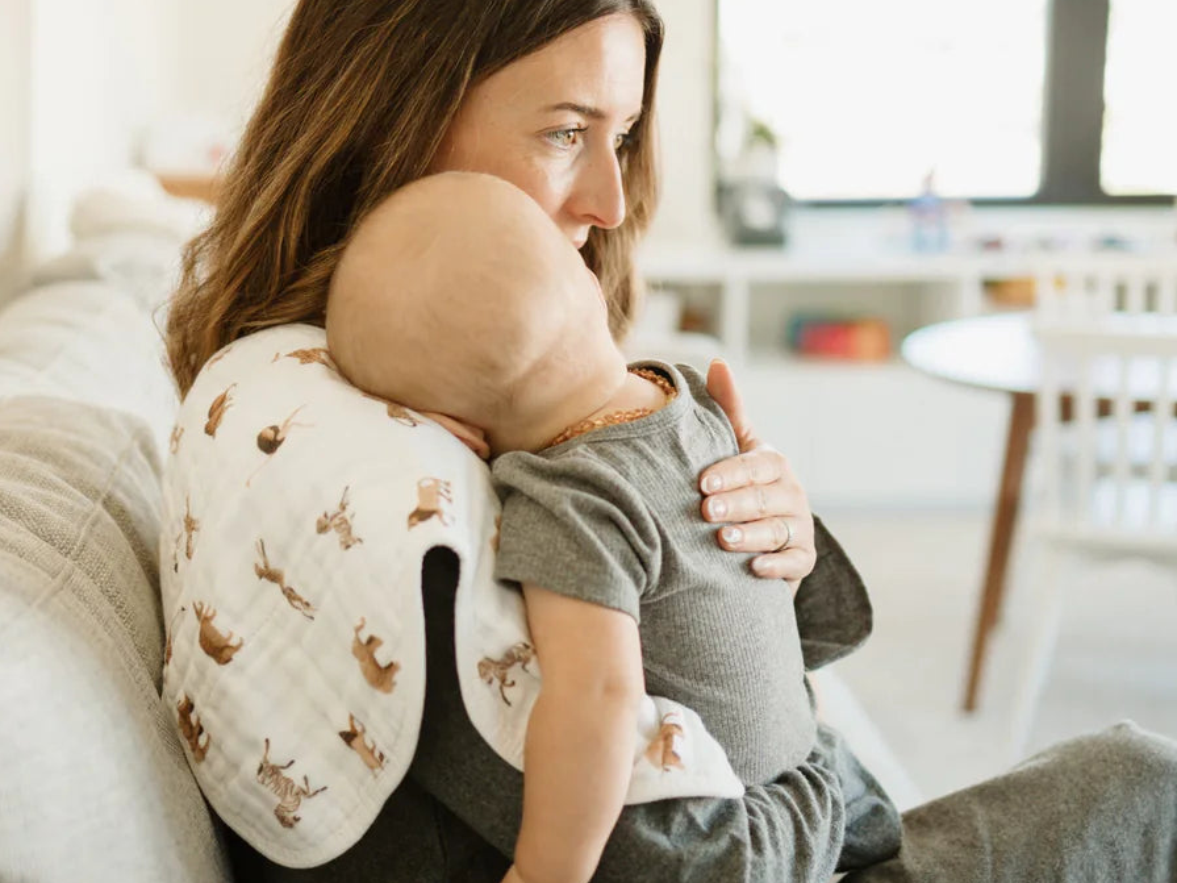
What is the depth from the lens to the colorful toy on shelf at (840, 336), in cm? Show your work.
Edges: (788, 338), (891, 340)
Real span across the line of sight ≈ 29.1 cm
Span in pixels = √((891 − 788)² + (340 − 338)²) = 103 px
Focal length ≈ 1710 px
Depth = focal length × real span ÷ span in pixels = 1710 × 29.1 ÷ 103 = 483.1 cm
